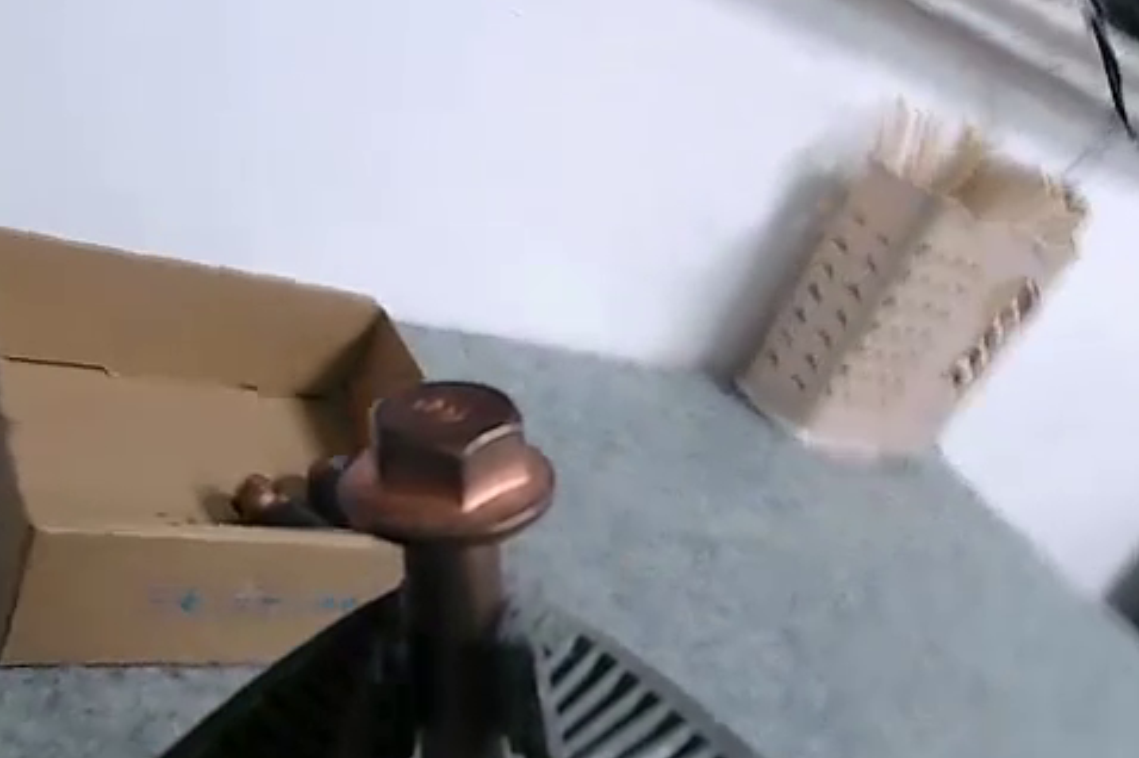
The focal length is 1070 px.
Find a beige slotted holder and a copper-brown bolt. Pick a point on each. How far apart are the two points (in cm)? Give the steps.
Beige slotted holder: at (944, 246), depth: about 61.8 cm
Copper-brown bolt: at (451, 480), depth: about 11.1 cm
Offset across the image: about 29.2 cm
Depth offset = 61.8 - 11.1 = 50.7 cm
Total distance = sqrt(offset across the image^2 + depth offset^2) = sqrt(29.2^2 + 50.7^2) = 58.5 cm
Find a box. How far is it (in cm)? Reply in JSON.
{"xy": [139, 382], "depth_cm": 41.6}
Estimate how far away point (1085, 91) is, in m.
0.695
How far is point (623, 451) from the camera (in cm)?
55.6
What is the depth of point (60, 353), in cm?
39.6
